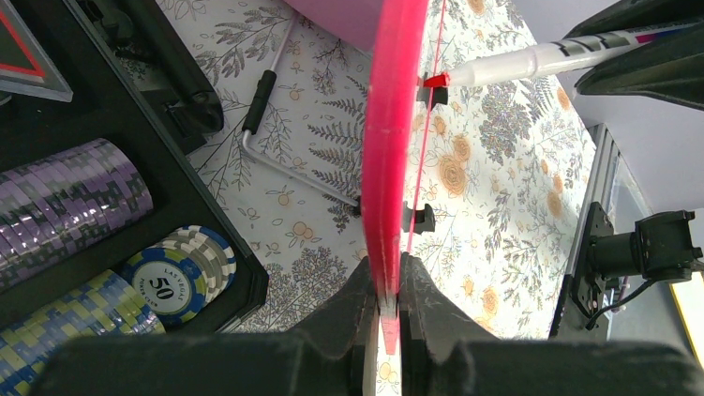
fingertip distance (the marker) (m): 0.087
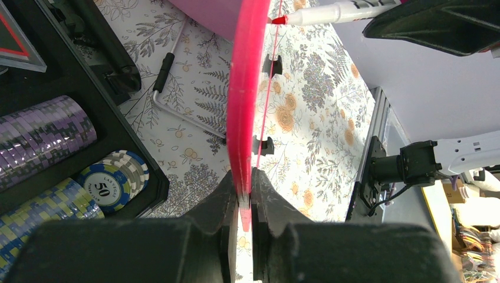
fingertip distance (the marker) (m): 0.095
